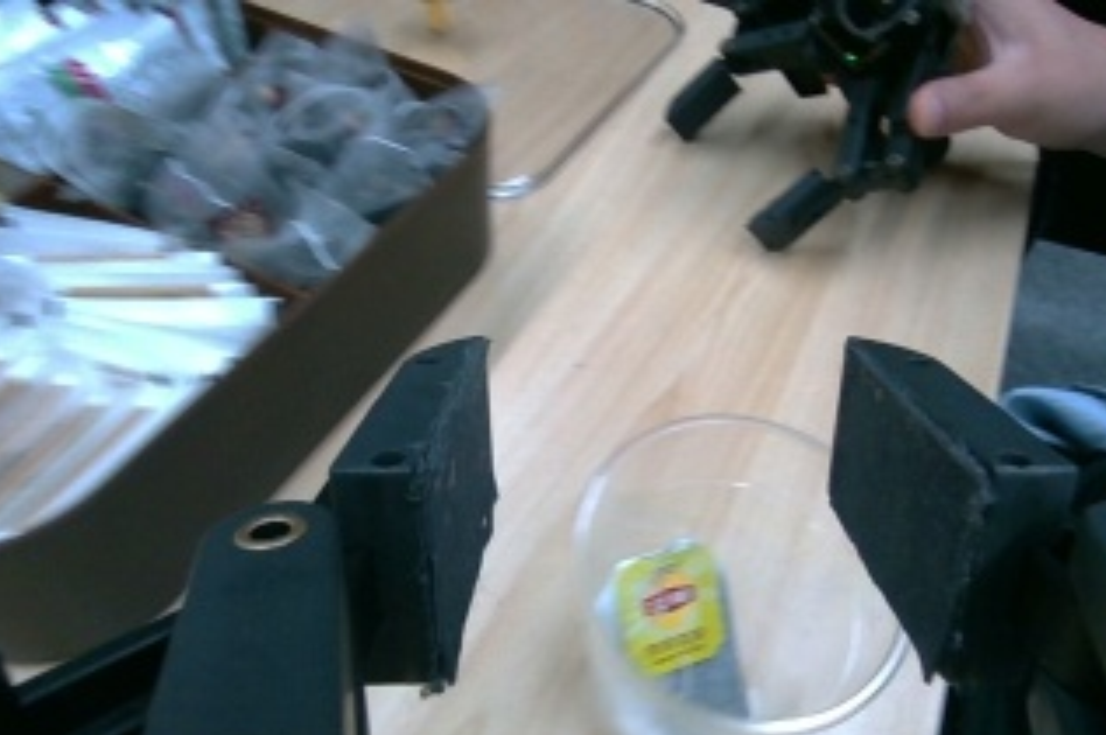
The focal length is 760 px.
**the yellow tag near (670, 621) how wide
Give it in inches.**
1.1 in

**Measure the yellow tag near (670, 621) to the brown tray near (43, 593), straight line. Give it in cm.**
16.0 cm

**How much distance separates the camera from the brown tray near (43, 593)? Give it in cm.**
19.1 cm

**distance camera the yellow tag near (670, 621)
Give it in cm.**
20.1 cm

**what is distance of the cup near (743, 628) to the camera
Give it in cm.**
22.9 cm

